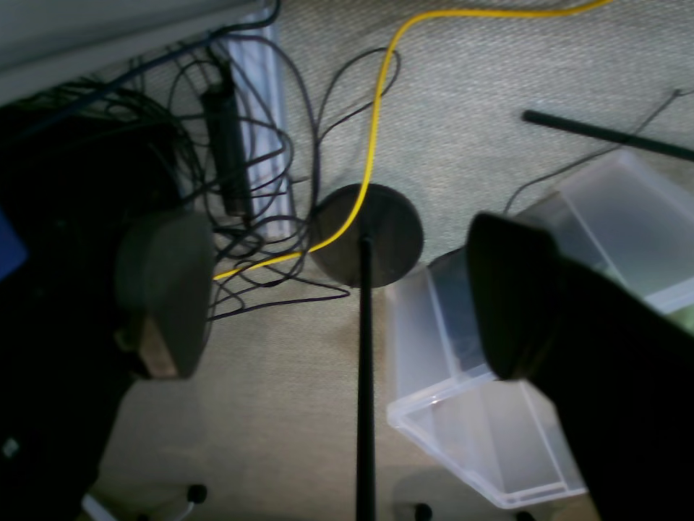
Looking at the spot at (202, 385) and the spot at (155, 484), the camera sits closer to the spot at (202, 385).
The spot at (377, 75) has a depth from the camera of 58.7 cm.
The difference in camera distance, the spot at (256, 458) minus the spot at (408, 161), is 63.4 cm.
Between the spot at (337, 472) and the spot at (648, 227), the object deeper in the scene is the spot at (337, 472).
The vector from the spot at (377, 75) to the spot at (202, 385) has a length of 89.3 cm.
